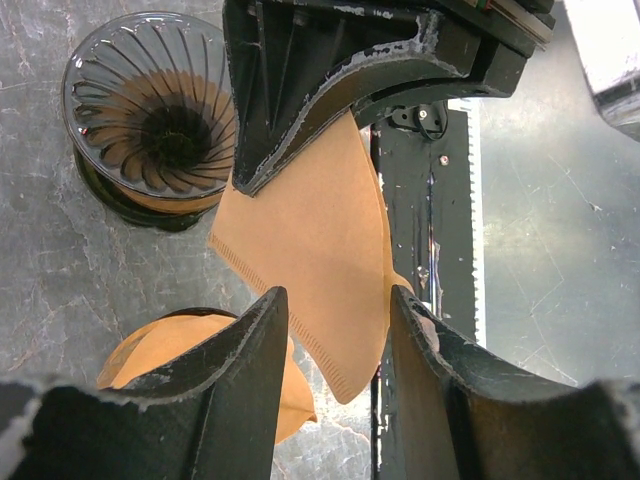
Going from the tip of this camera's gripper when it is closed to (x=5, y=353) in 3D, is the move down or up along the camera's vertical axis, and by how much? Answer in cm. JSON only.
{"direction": "down", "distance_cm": 6.6}

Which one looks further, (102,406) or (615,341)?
(615,341)

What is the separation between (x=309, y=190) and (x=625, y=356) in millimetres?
543

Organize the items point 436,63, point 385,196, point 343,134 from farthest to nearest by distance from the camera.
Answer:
point 385,196
point 343,134
point 436,63

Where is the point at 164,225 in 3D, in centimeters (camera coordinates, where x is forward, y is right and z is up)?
(37.8, -13.3, 1.2)

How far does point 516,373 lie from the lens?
0.075m

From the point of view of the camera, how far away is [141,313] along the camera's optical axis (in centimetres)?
36.5

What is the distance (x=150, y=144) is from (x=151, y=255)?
111 mm

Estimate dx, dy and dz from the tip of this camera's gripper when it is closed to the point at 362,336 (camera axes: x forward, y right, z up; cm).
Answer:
(1.3, 1.0, -1.7)

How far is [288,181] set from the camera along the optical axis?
0.585ft

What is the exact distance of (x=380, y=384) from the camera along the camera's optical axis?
1.379 ft

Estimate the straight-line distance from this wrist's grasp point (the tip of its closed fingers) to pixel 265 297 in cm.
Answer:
2.9

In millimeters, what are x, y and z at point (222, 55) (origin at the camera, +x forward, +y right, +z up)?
(274, -61, 116)

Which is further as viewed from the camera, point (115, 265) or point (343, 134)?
point (115, 265)

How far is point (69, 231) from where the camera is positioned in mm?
357

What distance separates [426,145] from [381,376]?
0.812 ft

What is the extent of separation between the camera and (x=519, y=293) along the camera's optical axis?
0.480 metres

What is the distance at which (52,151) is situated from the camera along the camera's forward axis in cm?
36.1

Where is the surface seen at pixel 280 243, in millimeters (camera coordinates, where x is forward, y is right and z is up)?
(189, -17, -2)

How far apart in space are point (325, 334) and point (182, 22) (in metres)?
0.201

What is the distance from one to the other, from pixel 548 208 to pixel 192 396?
1.768 ft

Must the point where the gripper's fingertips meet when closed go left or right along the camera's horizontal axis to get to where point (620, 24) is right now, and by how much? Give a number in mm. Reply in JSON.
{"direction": "right", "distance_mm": 40}

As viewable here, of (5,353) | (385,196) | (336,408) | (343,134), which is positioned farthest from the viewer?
(385,196)

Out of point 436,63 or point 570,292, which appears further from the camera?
point 570,292

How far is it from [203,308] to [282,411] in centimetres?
15.7

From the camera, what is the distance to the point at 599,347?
0.504 m

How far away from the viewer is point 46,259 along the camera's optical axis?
35.0 cm
